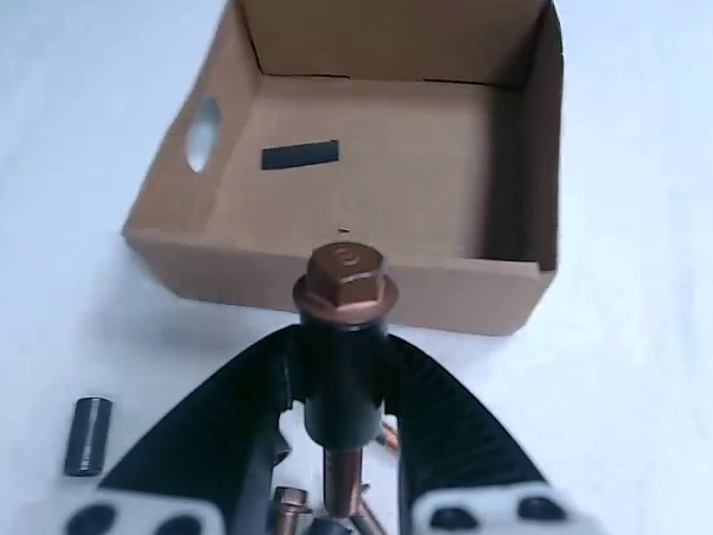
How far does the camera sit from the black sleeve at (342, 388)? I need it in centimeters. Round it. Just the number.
12
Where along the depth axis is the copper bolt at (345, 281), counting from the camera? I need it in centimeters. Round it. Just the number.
11
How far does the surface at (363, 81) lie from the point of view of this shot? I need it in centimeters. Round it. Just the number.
38
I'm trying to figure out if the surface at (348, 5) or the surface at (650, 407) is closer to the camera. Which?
surface at (650, 407)
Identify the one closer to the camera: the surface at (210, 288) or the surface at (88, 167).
surface at (210, 288)
